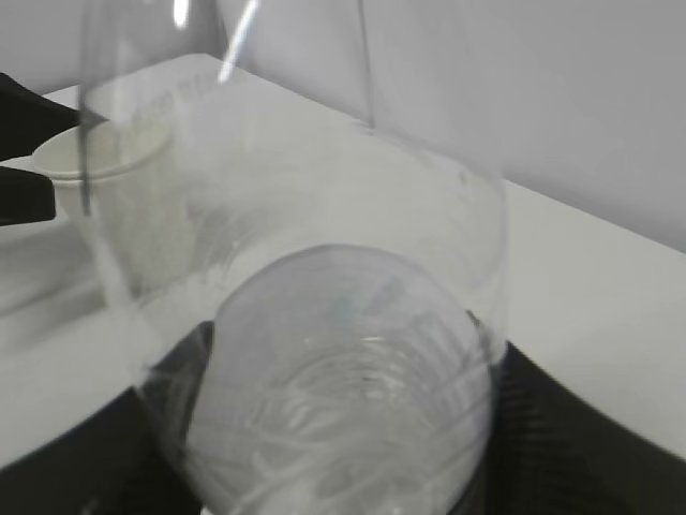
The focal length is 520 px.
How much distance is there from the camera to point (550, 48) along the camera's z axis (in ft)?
0.972

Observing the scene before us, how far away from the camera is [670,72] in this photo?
0.250 m

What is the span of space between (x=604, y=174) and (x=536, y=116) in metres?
0.053

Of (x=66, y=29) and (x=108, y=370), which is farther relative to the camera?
(x=66, y=29)

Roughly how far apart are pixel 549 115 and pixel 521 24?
0.055m

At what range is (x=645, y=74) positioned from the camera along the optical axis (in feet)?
0.852

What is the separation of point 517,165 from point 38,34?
62.0 cm

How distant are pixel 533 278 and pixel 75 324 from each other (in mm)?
252

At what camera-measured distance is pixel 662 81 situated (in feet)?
0.835

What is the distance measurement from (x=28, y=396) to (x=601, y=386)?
26.3cm

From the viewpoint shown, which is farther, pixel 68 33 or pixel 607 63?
pixel 68 33

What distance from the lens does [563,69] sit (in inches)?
11.63

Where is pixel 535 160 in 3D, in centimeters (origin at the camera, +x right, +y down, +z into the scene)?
(12.3, -5.0, 34.2)

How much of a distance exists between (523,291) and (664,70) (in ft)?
0.409

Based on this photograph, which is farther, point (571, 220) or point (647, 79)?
point (571, 220)

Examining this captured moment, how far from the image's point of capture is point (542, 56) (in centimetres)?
30.2

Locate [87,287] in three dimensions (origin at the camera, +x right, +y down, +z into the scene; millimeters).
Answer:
(-156, 29, 320)

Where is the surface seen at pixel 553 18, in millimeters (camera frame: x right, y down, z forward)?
(112, -119, 287)

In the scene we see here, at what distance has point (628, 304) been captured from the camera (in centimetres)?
25.9

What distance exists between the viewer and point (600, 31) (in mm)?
268

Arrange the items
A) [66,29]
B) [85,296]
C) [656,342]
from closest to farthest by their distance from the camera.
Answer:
[656,342] → [85,296] → [66,29]

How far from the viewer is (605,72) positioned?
0.276 m

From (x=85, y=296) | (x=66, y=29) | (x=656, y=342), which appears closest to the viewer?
(x=656, y=342)
